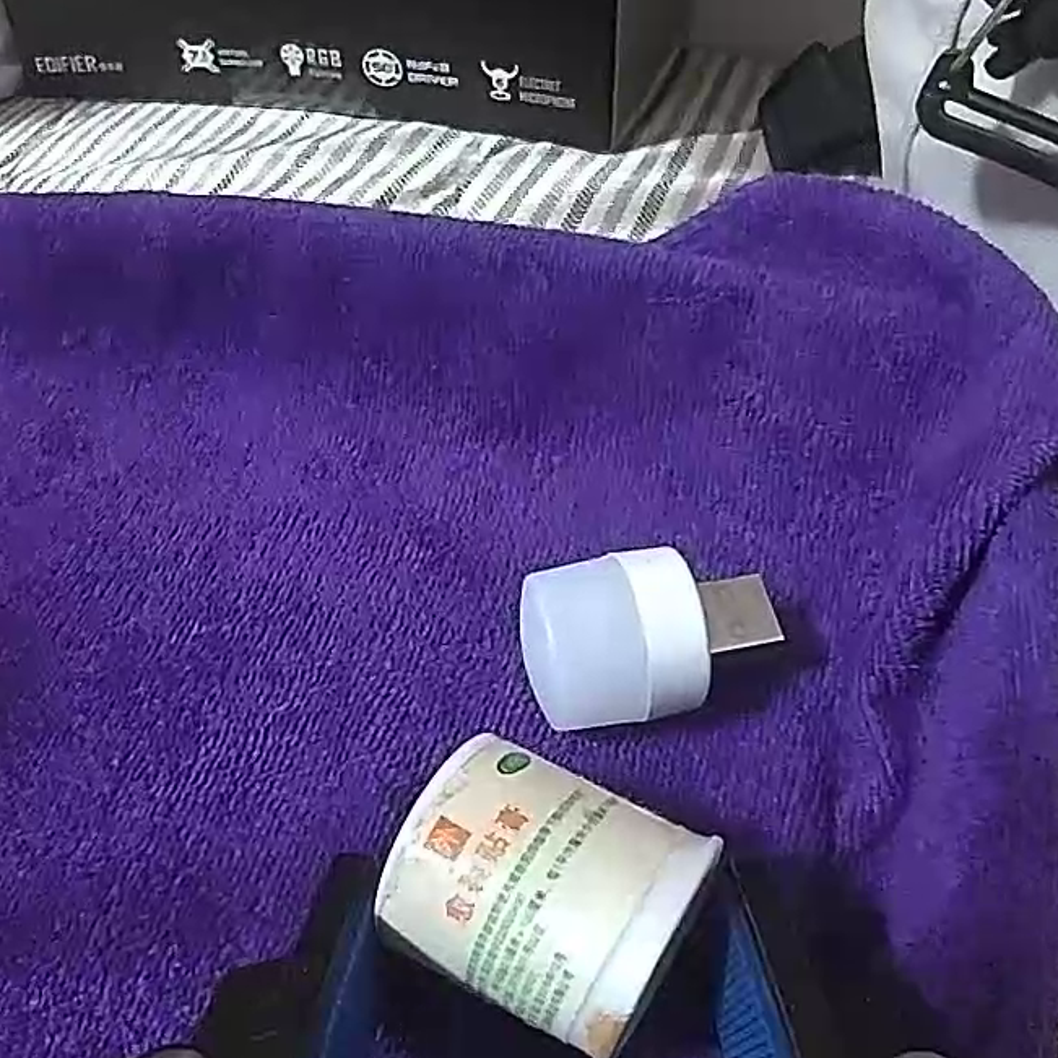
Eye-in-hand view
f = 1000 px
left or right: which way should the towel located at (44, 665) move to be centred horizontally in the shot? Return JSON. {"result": "right"}
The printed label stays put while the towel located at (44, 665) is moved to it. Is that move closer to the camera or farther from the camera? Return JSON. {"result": "closer"}
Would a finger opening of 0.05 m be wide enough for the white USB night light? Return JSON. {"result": true}
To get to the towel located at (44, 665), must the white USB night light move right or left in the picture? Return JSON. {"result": "left"}
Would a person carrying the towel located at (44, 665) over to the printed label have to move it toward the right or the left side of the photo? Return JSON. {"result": "right"}
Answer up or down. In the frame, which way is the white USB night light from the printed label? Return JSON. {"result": "up"}
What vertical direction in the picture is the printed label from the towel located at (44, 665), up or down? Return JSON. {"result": "down"}
